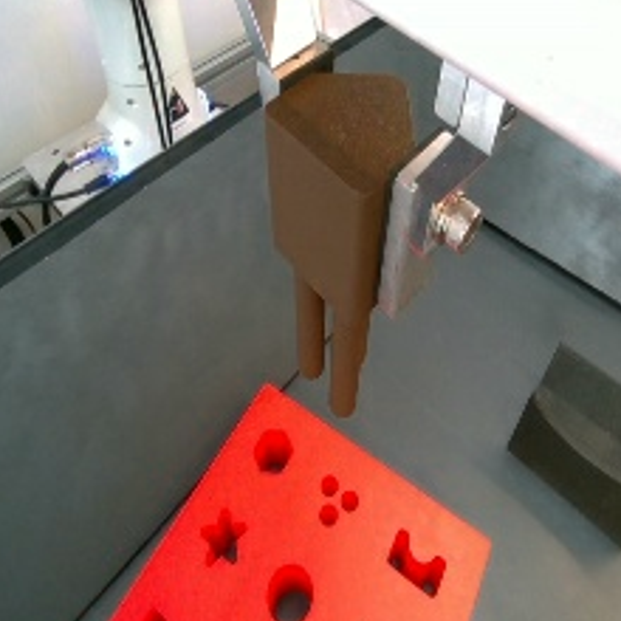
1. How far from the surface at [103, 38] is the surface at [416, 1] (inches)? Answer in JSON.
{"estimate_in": 21.7}
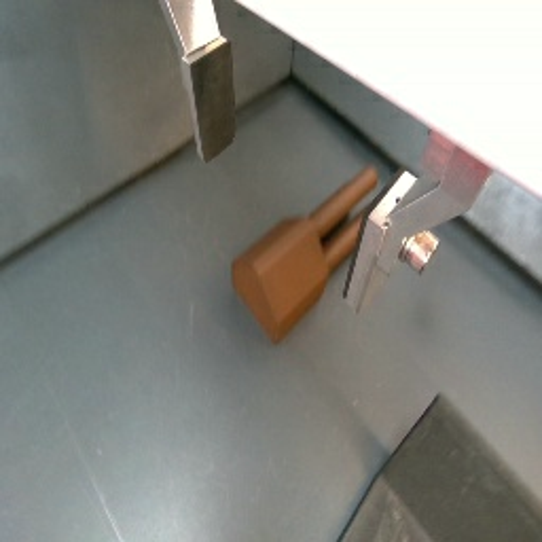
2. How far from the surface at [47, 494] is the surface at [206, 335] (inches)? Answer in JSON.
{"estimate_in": 3.6}
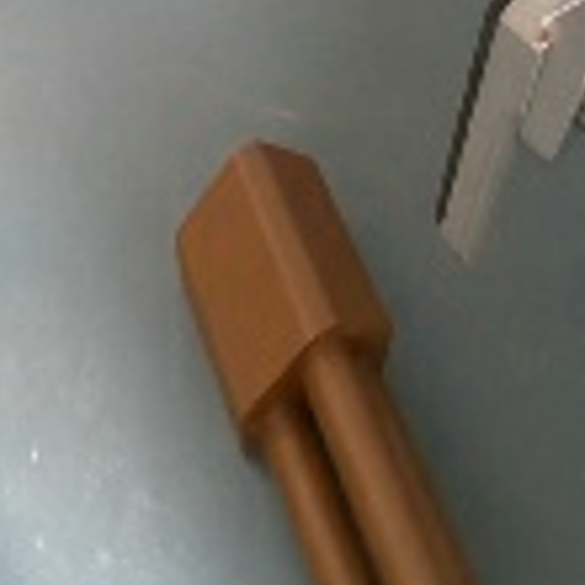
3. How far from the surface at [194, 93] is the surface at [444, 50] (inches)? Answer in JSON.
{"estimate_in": 3.1}
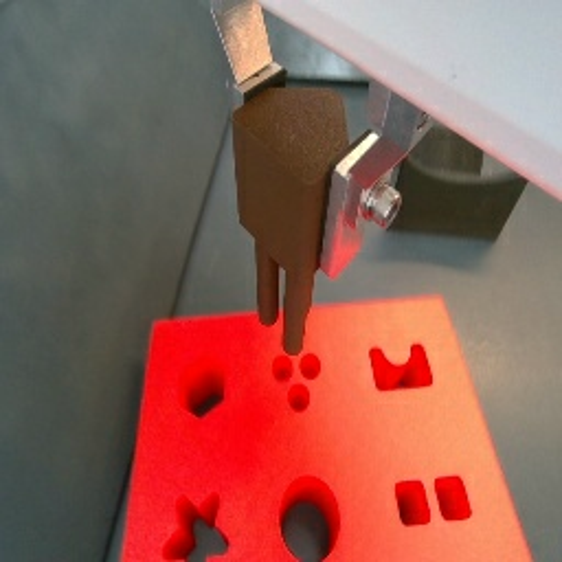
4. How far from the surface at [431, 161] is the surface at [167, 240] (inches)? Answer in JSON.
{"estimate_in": 12.4}
